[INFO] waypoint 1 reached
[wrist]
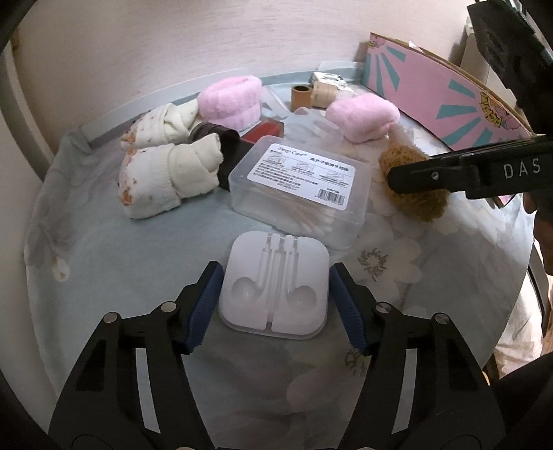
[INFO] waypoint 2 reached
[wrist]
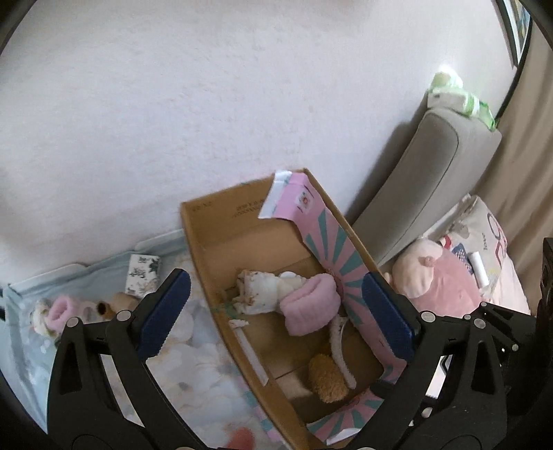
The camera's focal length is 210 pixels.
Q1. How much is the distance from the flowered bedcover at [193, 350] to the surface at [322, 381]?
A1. Close to 17.0 centimetres.

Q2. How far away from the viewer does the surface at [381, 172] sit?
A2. The depth is 44.2 centimetres.

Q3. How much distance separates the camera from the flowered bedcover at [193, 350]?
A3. Its depth is about 22.3 centimetres.

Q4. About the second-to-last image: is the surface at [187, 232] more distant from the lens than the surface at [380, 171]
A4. no

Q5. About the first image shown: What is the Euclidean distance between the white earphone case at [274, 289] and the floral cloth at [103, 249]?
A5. My estimate is 14.6 centimetres.

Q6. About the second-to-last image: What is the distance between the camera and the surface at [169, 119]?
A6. That's 17.0 centimetres.

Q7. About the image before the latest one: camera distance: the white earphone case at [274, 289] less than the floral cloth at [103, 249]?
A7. yes

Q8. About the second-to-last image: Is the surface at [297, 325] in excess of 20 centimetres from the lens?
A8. no

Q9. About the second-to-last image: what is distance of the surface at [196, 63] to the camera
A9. I'd say 21.0 centimetres.

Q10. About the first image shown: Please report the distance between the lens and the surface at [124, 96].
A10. Roughly 19.1 centimetres from the viewpoint.

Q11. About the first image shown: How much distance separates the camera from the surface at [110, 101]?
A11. Estimated at 18.4 centimetres.

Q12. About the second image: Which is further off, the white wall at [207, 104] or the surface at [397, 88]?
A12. My answer is the surface at [397, 88].

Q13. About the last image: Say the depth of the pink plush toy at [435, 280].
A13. Roughly 43.1 centimetres.

